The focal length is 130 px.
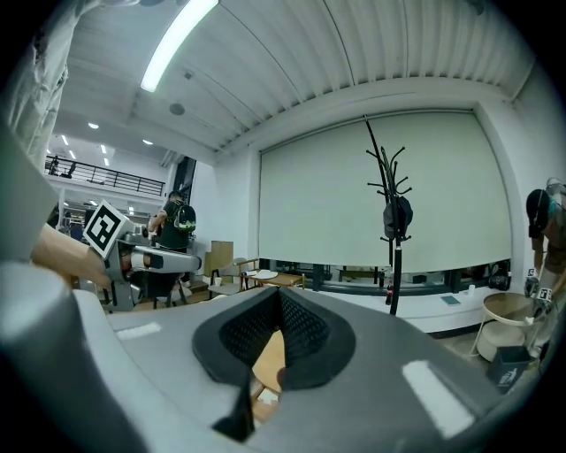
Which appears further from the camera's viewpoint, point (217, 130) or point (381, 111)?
point (217, 130)

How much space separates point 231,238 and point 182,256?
1.960 m

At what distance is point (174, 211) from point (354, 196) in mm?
2305

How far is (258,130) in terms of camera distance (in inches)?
71.83

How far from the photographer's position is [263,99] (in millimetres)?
1418

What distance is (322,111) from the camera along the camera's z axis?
1.358m

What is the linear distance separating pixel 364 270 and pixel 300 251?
1.291 metres

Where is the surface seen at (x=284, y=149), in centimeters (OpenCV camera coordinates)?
(5.3, -108.6, 190.4)

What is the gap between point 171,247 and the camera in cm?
157.7

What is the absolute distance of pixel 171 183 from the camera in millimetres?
5093

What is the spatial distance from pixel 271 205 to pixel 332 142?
119.6cm

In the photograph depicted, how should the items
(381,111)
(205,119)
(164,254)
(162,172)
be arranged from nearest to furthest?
1. (164,254)
2. (381,111)
3. (205,119)
4. (162,172)

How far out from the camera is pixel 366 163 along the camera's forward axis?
1279mm

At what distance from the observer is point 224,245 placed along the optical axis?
208.6 centimetres

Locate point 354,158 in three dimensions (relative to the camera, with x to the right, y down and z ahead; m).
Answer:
(0.842, -0.709, 1.355)

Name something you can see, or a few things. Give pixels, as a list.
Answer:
- tabletop (269, 357)

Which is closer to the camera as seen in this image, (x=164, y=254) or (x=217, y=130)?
(x=164, y=254)

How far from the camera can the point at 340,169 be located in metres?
1.440
